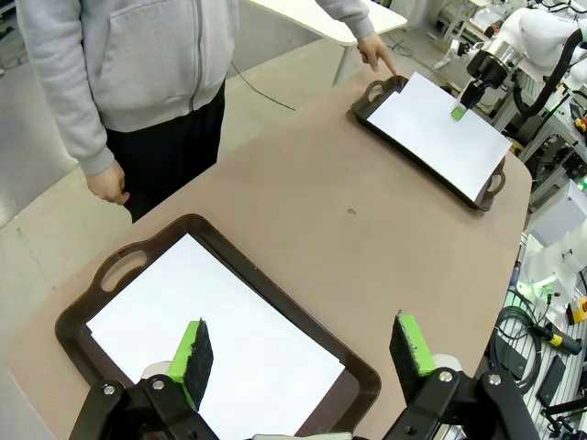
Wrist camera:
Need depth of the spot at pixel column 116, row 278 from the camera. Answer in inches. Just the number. 17.1
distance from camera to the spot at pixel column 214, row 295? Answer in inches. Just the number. 18.0
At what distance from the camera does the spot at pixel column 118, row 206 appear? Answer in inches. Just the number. 56.4
